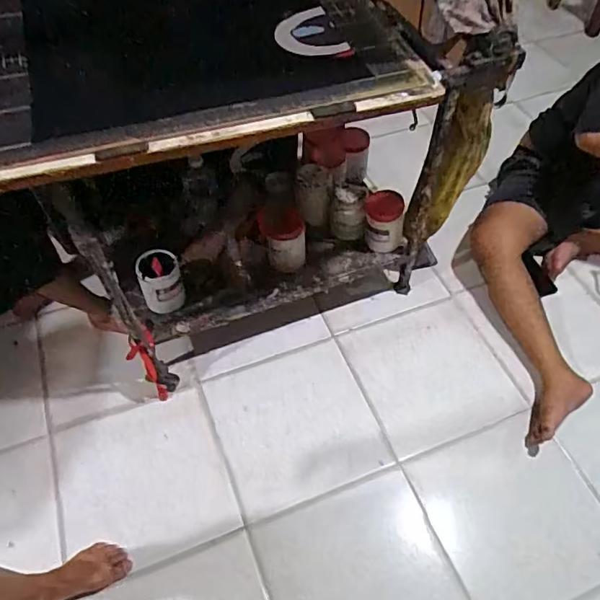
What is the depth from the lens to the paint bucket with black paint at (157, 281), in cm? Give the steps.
Opposite edges: (151, 249), (170, 313)
Real size across the view ≈ 16.4 cm
Size in the image = √((170 - 151)² + (313 - 249)²) = 67 px
Focal length ≈ 510 px
Distance from the camera = focal length · real size / size in the image = 510 · 16.4 / 67 = 124.8 cm
